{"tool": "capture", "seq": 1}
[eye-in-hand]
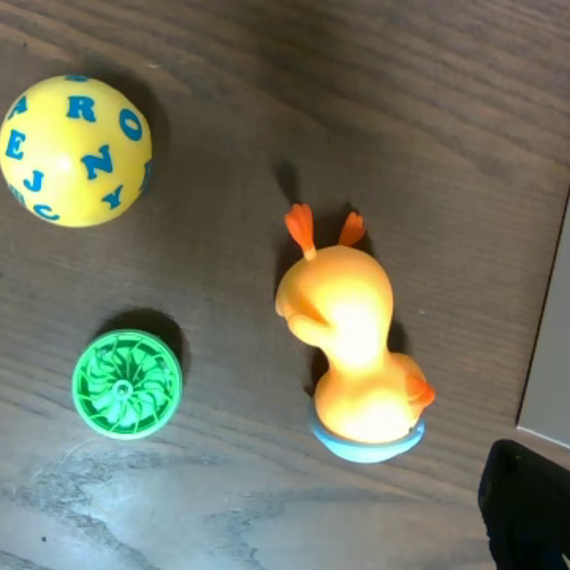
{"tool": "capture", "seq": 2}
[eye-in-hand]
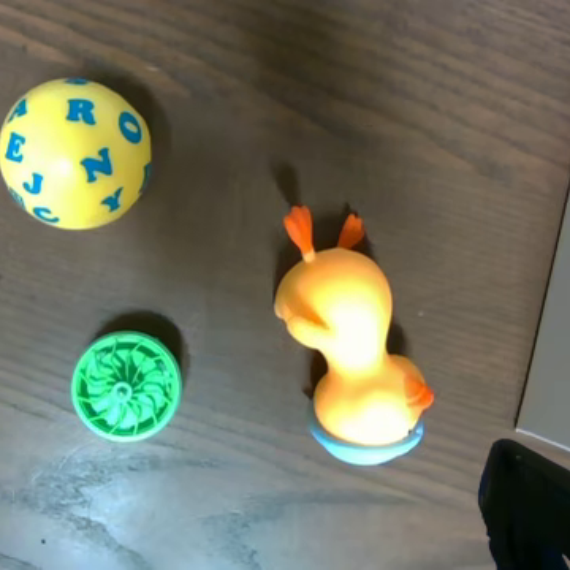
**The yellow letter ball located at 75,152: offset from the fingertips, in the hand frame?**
Left by 6.0 centimeters, then up by 3.0 centimeters, then forward by 13.4 centimeters.

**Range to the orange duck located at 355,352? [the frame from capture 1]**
~22.9 centimeters.

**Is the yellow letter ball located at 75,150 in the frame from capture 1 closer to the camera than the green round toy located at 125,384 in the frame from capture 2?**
Yes.

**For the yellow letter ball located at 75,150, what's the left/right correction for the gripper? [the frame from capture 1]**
Left by 6.0 centimeters.

